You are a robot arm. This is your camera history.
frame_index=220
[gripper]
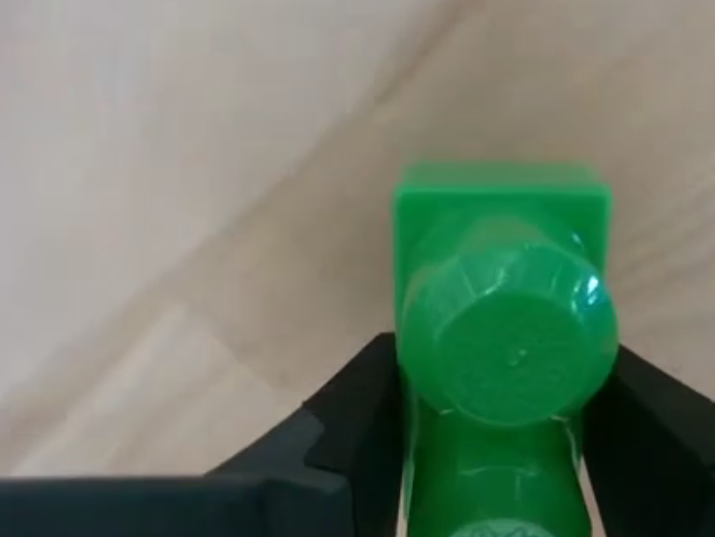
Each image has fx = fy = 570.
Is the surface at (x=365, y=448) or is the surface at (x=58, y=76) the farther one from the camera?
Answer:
Measured from the camera, the farther of the surface at (x=365, y=448) and the surface at (x=58, y=76) is the surface at (x=58, y=76).
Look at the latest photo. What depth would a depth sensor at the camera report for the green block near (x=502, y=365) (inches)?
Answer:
From where the picture was taken, the green block near (x=502, y=365) is about 2.7 inches away.
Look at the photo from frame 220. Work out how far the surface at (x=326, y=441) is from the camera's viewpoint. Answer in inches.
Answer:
The distance from the camera to the surface at (x=326, y=441) is 2.6 inches.
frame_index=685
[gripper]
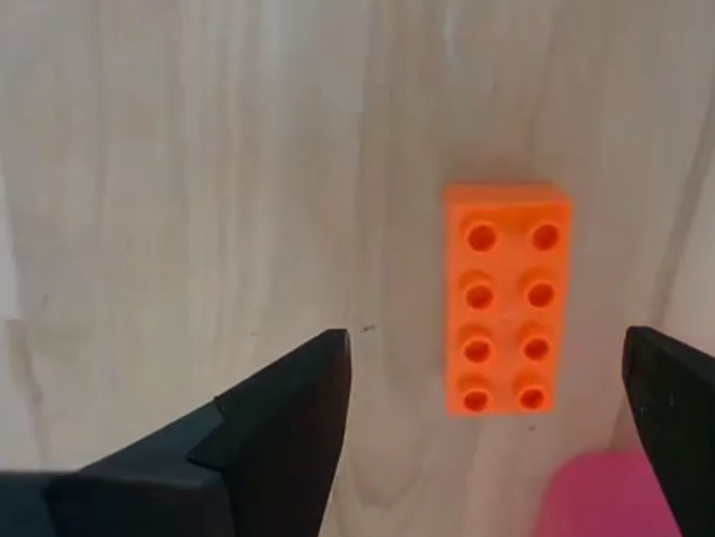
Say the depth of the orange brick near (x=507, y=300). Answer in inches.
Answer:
Judging by eye, the orange brick near (x=507, y=300) is 5.7 inches from the camera.
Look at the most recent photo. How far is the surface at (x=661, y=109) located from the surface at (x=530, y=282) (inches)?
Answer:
Going straight from the surface at (x=661, y=109) to the surface at (x=530, y=282) covers 2.4 inches.
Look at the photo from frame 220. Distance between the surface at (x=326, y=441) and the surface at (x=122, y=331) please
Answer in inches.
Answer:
The actual distance between the surface at (x=326, y=441) and the surface at (x=122, y=331) is close to 3.0 inches.
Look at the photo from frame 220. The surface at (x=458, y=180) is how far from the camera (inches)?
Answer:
The camera is separated from the surface at (x=458, y=180) by 3.4 inches.
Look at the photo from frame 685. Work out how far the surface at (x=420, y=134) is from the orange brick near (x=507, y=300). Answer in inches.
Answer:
The estimated distance from the orange brick near (x=507, y=300) to the surface at (x=420, y=134) is 1.9 inches.
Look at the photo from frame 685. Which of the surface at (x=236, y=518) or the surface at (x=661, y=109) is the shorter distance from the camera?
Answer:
For the surface at (x=236, y=518) versus the surface at (x=661, y=109), closer to the camera is the surface at (x=236, y=518).
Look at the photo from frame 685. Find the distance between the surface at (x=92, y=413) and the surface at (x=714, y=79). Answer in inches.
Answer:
The estimated distance from the surface at (x=714, y=79) to the surface at (x=92, y=413) is 8.1 inches.
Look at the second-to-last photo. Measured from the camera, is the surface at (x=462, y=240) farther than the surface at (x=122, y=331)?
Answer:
nope
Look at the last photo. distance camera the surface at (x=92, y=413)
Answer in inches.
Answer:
Judging by eye, the surface at (x=92, y=413) is 7.3 inches from the camera.
